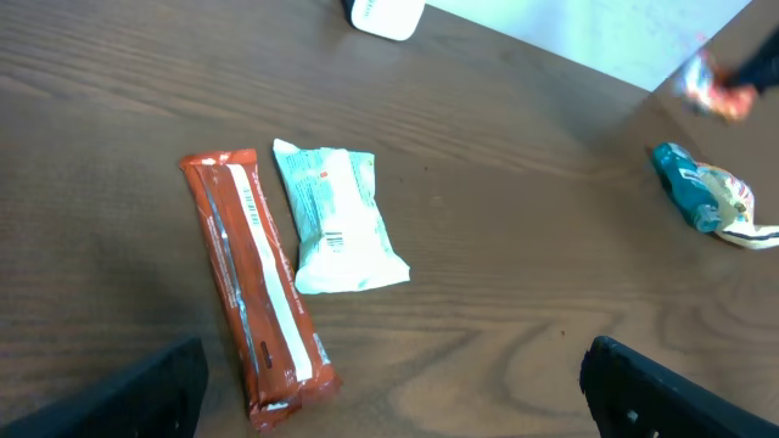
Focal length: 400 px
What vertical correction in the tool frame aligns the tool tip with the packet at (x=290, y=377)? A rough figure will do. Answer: down: 9 centimeters
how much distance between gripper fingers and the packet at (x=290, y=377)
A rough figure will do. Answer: approx. 13 centimeters
